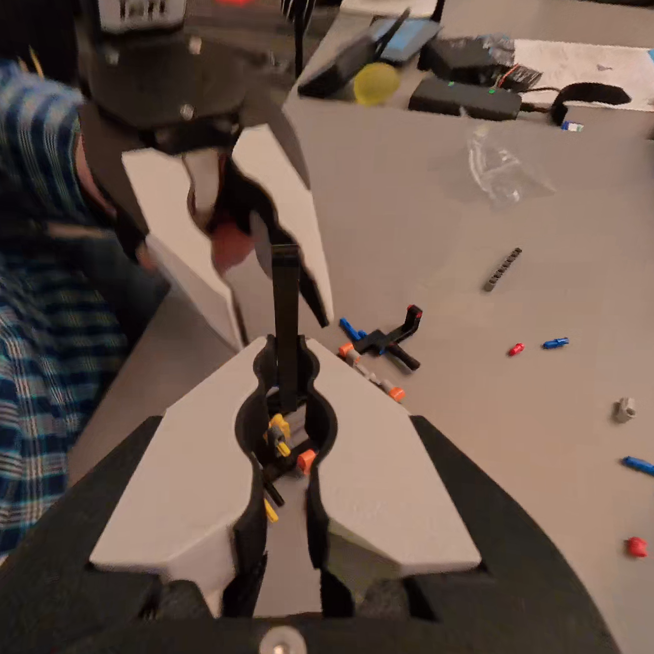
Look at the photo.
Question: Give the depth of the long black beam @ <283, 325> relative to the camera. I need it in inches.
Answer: 5.2 in

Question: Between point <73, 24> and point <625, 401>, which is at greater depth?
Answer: point <73, 24>

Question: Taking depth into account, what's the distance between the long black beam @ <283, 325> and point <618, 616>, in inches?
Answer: 8.8 in

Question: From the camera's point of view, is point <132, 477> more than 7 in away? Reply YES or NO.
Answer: NO

